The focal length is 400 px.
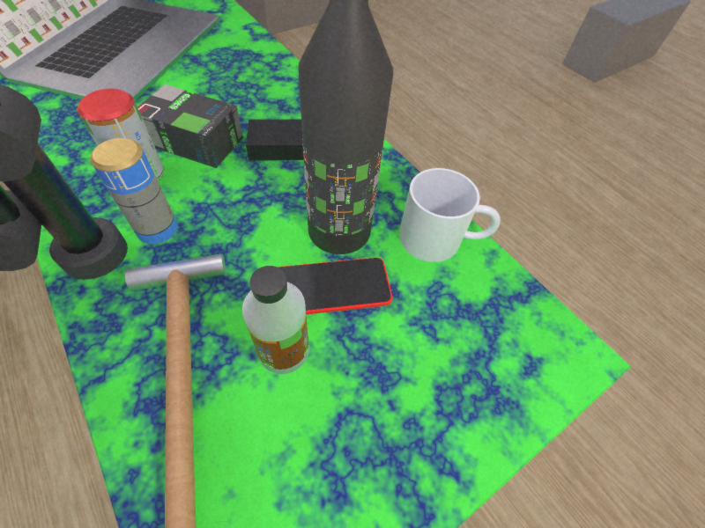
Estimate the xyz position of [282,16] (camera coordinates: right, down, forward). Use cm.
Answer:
(-39.4, -139.6, 223.0)

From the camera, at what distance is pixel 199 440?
15.44 inches

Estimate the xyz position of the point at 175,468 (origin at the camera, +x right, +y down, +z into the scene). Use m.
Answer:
(-0.158, 0.183, 0.355)

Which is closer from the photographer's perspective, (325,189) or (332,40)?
(332,40)

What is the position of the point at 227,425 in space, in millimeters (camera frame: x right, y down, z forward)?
(-126, 164, 401)

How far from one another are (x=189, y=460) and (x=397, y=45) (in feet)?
7.97

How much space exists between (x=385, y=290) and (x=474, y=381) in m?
0.14

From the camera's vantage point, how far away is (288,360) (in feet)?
1.33

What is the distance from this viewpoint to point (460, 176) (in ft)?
1.66

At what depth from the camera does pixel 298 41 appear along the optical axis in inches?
88.22

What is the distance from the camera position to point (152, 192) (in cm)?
46.4

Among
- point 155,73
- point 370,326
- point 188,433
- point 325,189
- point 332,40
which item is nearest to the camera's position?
point 332,40

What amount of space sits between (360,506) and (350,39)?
410 millimetres

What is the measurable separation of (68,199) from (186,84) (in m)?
0.41

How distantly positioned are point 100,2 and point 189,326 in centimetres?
82.7

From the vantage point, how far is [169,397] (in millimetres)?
391

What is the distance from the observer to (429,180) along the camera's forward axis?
0.52 meters

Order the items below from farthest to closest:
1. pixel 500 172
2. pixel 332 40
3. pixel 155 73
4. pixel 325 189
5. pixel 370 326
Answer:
pixel 500 172 → pixel 155 73 → pixel 370 326 → pixel 325 189 → pixel 332 40

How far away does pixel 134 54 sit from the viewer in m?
0.76

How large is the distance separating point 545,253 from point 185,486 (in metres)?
1.42

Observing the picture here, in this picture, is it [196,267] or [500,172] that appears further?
[500,172]

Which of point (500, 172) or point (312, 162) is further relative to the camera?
point (500, 172)

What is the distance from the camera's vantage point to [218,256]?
48.7 centimetres
